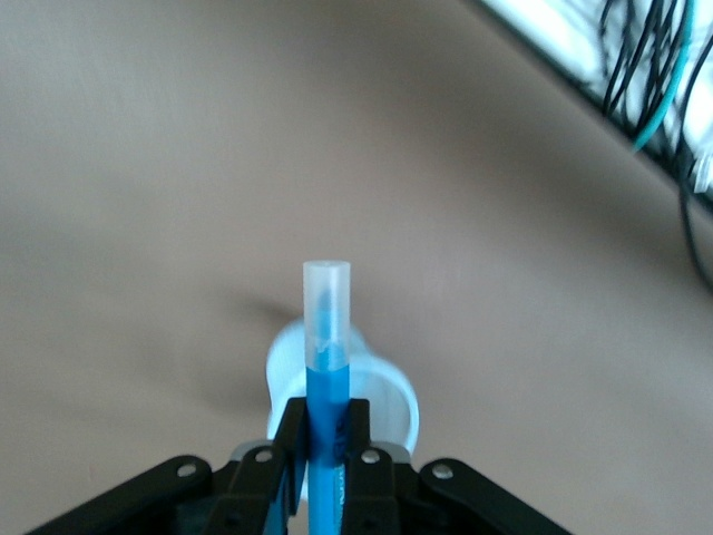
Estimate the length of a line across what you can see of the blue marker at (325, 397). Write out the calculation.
Physical size ~ 1.5 cm
Edges: (306, 397), (349, 397)
Apparent size = 349 - 306 = 43 px
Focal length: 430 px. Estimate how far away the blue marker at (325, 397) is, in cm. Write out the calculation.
Depth = focal length * physical size / apparent size = 430 * 1.5 / 43 = 15.0 cm
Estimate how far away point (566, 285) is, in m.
0.388
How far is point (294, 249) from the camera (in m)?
0.318
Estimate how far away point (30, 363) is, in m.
0.285
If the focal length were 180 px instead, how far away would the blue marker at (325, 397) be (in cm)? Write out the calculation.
Depth = focal length * physical size / apparent size = 180 * 1.5 / 43 = 6.3 cm
